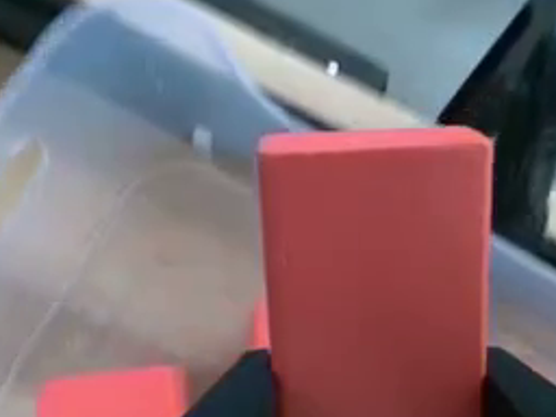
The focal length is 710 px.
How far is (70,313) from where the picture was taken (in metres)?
0.222

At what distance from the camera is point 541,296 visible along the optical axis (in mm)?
195

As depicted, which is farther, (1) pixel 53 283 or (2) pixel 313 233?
(1) pixel 53 283

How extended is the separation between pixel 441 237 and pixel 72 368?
161 mm

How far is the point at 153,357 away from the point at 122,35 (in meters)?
0.098

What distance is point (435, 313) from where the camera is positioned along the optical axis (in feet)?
0.291

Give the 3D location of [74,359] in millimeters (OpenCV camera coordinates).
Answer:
(-63, 47, 218)

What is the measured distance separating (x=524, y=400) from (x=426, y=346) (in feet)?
0.045

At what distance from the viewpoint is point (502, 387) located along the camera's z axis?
8.6cm

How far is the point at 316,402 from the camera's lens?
9.2 centimetres

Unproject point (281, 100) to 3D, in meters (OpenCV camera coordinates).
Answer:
(0.001, -0.035, 0.234)

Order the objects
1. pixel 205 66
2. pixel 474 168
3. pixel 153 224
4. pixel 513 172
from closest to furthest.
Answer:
pixel 474 168 → pixel 205 66 → pixel 513 172 → pixel 153 224

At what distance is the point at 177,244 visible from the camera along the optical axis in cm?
22.9

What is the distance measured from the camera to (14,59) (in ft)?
0.796

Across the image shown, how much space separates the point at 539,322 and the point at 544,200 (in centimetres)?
4.8

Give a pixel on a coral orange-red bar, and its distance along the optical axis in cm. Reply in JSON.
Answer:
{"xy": [376, 333], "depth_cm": 9.0}

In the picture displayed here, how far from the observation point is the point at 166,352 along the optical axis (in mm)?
220

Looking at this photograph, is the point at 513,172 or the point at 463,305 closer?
the point at 463,305
